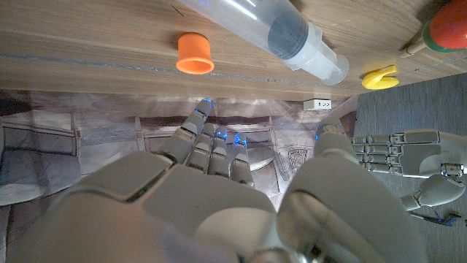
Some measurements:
Prompt: To place a cup beside the yellow toy plane at x=379, y=77 on the side away from the cup at x=194, y=54, should it go right or left of the yellow toy plane at x=379, y=77 in the image?
Response: Right.

Prompt: In Hebrew reading order, which of the yellow toy plane at x=379, y=77 or the cup at x=194, y=54 would be read last?
Response: The cup.

Prompt: For the yellow toy plane at x=379, y=77 and the cup at x=194, y=54 to be equally far from the camera by moving only the cup at x=194, y=54, should the cup at x=194, y=54 go toward the camera or away from the camera?
Response: Away from the camera.

